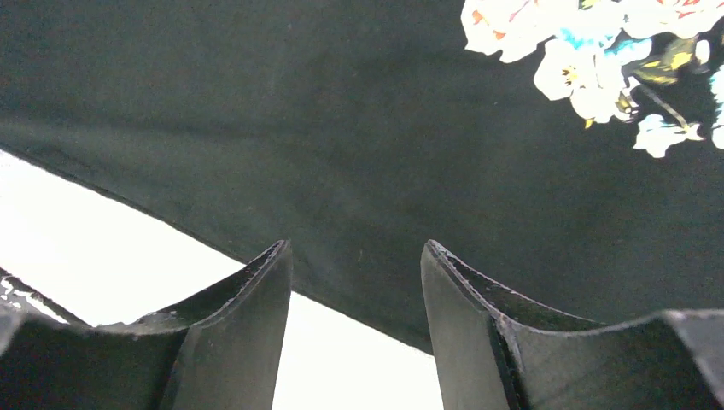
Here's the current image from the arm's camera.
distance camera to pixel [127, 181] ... 0.209 metres.
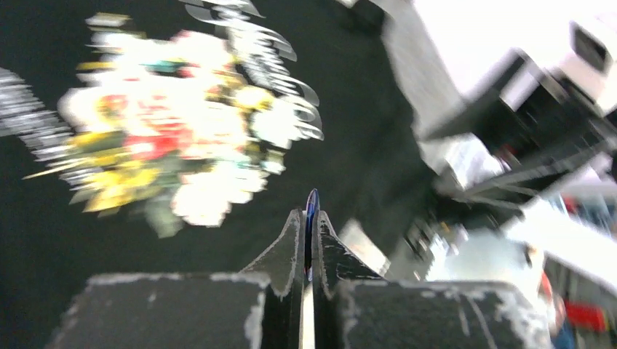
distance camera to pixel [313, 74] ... 0.435 metres.
